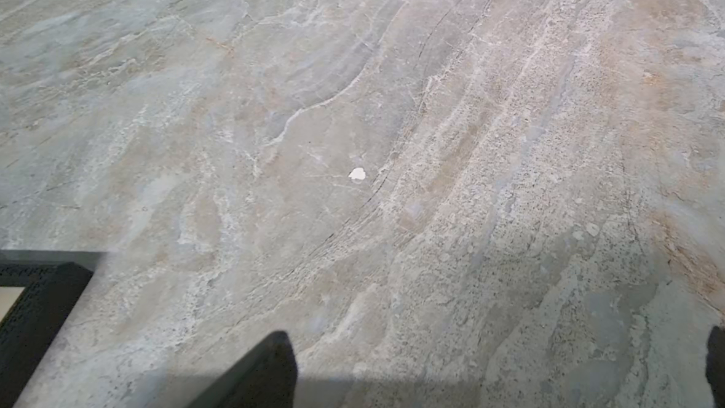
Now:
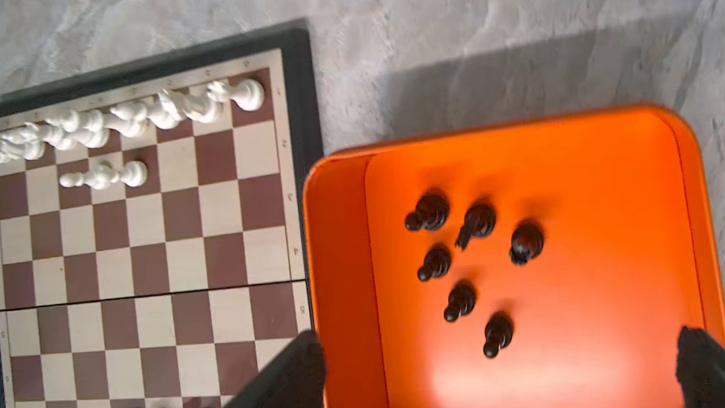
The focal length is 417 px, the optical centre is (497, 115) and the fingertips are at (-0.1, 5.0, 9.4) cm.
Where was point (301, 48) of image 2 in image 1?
[59, 296]
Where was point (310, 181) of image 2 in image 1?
out of view
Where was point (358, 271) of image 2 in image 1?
out of view
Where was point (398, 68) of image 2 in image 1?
[182, 368]
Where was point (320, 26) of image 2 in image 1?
[115, 270]
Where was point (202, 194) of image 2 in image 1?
out of view
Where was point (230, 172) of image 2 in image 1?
out of view
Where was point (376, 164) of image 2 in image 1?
out of view
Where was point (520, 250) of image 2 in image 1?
out of view
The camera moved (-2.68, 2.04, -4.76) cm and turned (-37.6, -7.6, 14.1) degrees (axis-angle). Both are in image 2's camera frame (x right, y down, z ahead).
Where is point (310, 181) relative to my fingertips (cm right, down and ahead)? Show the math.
Same point in image 1: out of view, so can't triangulate
Depth by eye ≈ 20.4 cm
Right of the camera ≈ -9.2 cm
Down from the camera ≈ 3.0 cm
From the fingertips = (right, down, depth) − fingertips = (-9.2, 3.0, 20.4) − (-0.1, 5.0, 9.4) = (-9.1, -2.0, 11.0) cm
Between the fingers? no
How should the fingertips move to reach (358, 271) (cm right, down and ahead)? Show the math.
Same point in image 1: out of view, so can't triangulate
Depth by eye ≈ 24.0 cm
Right of the camera ≈ -8.1 cm
Down from the camera ≈ 8.4 cm
From the fingertips = (right, down, depth) − fingertips = (-8.1, 8.4, 24.0) − (-0.1, 5.0, 9.4) = (-8.0, 3.4, 14.6) cm
Between the fingers? no
